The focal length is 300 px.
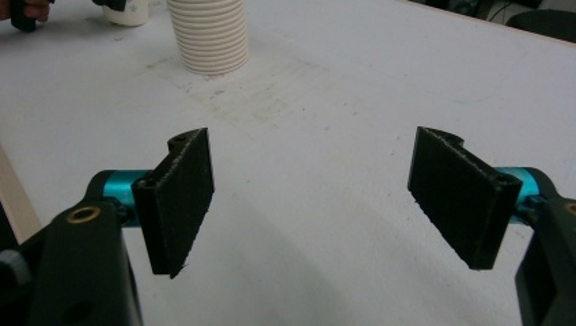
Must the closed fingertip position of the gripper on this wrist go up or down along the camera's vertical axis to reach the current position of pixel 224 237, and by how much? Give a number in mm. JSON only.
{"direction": "down", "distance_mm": 37}

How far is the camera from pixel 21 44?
0.353 meters

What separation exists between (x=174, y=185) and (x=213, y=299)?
0.091m

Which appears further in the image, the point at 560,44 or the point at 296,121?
the point at 560,44

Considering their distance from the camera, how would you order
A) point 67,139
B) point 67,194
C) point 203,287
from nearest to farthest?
point 203,287
point 67,194
point 67,139

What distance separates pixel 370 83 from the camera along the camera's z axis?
286 millimetres

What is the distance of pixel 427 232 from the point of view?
0.173m

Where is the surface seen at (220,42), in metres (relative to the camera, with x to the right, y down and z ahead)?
(-0.064, -0.115, 0.282)

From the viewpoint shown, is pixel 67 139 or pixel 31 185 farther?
pixel 67 139

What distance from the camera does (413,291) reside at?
0.150m

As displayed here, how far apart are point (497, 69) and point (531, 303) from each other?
31.4 cm

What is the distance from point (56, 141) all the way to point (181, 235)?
215mm

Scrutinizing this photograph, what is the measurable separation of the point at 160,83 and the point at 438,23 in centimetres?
35.3

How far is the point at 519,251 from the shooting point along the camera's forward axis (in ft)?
0.538

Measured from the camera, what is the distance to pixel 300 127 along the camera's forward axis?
24.1 cm

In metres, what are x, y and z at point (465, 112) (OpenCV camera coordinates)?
(0.154, -0.044, 0.254)

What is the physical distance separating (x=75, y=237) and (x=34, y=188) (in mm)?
188

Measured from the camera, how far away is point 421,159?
0.355ft

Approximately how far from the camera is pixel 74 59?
12.88 inches

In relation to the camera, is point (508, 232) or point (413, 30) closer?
point (508, 232)

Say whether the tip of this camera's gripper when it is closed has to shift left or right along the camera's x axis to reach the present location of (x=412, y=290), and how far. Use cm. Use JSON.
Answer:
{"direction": "right", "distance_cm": 5.5}

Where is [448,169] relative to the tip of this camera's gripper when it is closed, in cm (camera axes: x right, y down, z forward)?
(4.1, -0.5, -2.2)

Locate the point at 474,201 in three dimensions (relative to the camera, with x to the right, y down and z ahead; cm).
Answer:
(5.0, 1.1, 7.9)

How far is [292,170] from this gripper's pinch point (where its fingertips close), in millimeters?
96

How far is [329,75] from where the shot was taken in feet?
0.974

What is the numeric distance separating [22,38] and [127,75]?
0.607 feet

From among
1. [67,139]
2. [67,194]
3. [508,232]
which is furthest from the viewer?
[67,139]
